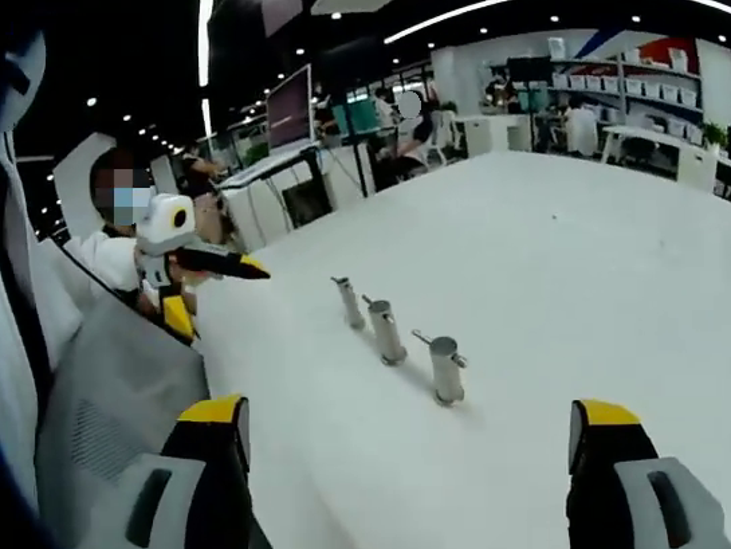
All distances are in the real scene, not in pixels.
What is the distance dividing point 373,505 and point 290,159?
0.775 metres

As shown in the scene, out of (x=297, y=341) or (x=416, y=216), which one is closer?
(x=297, y=341)

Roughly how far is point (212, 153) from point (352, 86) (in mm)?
3783

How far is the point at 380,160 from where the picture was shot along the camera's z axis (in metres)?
2.479

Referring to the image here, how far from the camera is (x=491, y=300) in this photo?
0.300m

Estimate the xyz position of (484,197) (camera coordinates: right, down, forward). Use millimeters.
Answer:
(260, -170, 569)

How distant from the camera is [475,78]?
446.5 centimetres

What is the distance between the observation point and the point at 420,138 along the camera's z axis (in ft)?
7.837

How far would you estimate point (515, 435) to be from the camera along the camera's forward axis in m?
0.165

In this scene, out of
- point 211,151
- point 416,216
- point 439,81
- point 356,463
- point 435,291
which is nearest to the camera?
point 356,463

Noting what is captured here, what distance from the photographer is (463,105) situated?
4.868 m

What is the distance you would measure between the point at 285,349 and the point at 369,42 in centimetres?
204.5

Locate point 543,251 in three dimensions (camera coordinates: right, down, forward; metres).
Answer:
(0.254, -0.034, 0.348)

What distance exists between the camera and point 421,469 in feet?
0.551

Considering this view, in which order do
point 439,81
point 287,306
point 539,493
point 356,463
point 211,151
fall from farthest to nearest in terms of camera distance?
point 439,81 > point 211,151 > point 287,306 > point 356,463 > point 539,493

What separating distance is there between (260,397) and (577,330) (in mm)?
334

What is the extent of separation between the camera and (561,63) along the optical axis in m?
3.119

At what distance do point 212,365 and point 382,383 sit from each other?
238mm

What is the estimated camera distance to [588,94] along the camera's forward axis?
9.848 feet

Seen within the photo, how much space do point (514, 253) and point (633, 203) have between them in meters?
0.395

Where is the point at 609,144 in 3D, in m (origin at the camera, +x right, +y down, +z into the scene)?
(2.488, -1.394, 1.888)
